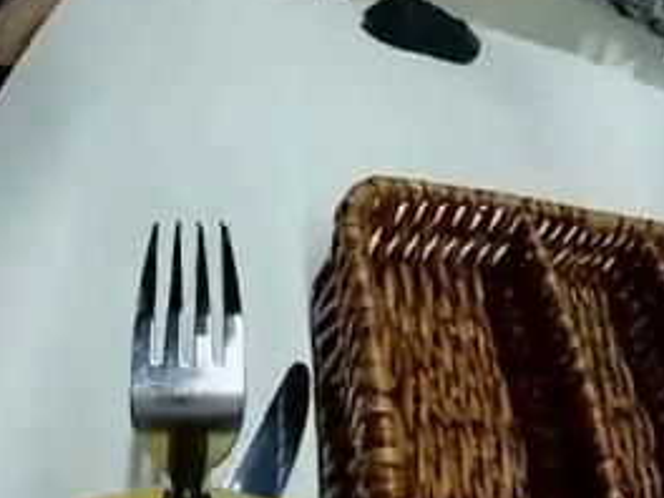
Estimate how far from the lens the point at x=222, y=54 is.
roughly 34.2 cm
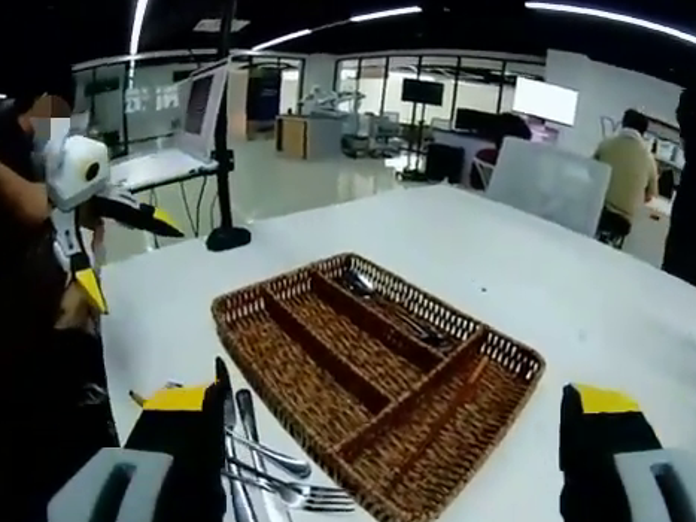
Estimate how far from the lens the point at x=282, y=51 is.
roughly 560.6 cm
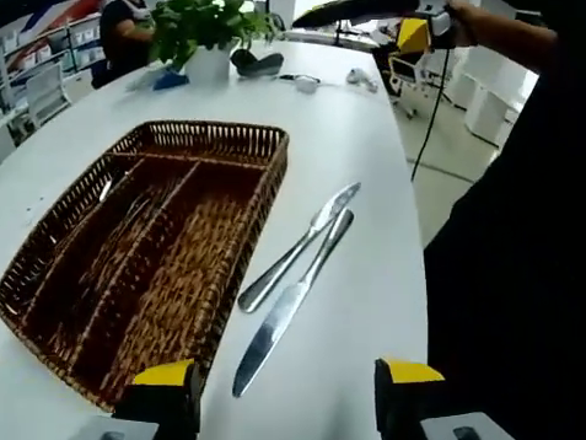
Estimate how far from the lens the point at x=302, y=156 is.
roughly 38.5 cm
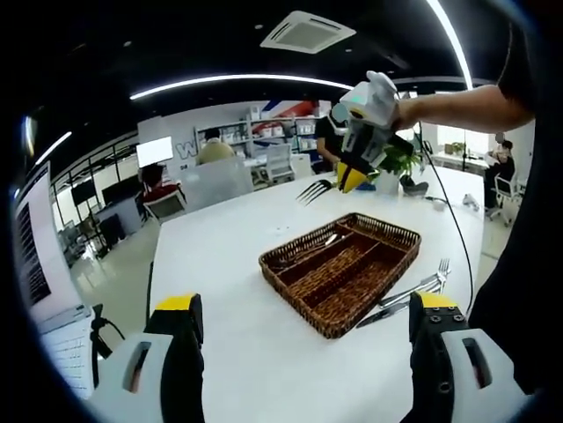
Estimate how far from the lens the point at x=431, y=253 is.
roughly 40.7 cm
